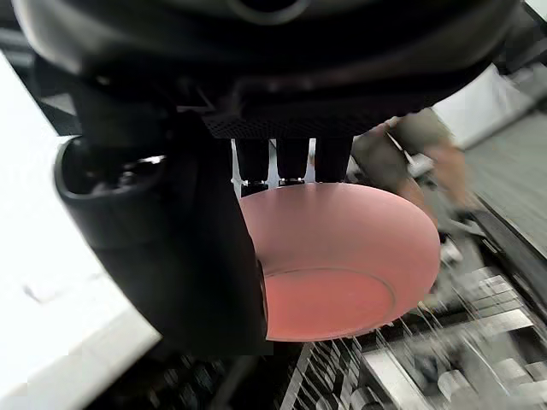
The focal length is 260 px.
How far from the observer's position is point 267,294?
0.427 feet

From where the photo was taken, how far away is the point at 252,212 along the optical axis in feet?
0.367

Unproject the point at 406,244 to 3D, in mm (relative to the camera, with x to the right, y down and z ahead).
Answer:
(60, 17, 120)

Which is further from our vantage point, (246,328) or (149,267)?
(246,328)

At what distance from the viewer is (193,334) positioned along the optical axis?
74 millimetres

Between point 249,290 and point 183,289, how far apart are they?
0.069ft

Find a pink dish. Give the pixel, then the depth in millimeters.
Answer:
(342, 257), 110 millimeters

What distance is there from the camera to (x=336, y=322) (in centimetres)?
15.5

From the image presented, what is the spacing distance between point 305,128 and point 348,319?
0.126 metres

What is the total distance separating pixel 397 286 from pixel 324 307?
39mm

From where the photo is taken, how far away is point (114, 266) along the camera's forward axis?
5.5cm

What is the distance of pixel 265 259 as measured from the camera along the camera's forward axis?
109 mm

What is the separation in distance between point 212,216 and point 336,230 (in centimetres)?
6.6

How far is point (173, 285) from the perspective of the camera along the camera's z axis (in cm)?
6.0

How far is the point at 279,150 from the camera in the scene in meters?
0.122

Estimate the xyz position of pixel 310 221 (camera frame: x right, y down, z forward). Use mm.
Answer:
(14, 6, 110)

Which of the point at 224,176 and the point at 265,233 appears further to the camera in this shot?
the point at 265,233

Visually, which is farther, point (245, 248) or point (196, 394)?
point (196, 394)
